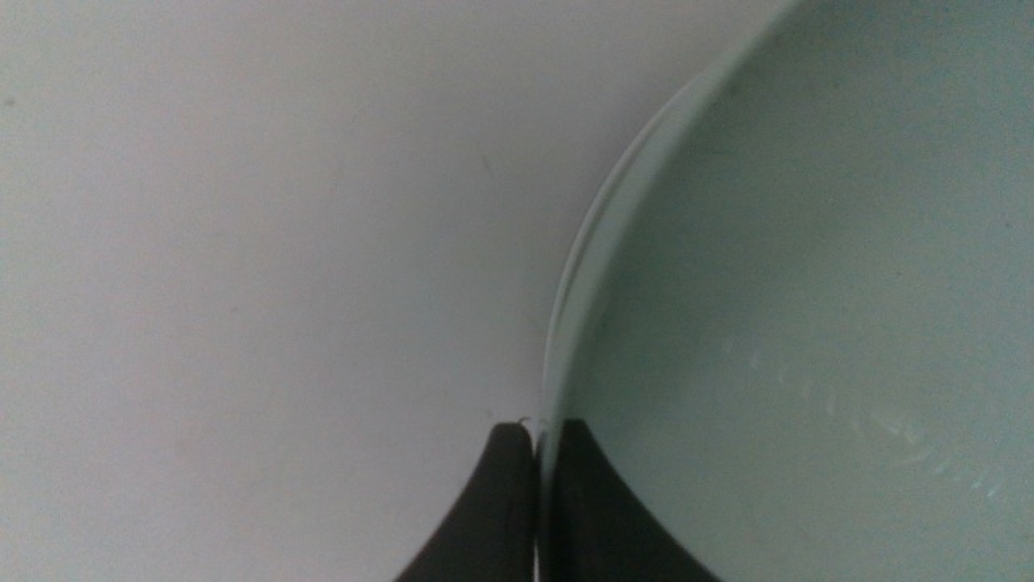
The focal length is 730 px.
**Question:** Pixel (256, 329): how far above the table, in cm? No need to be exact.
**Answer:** 0 centimetres

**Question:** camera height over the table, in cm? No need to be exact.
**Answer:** 19 centimetres

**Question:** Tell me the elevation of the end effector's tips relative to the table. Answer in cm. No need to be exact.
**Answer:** 8 centimetres

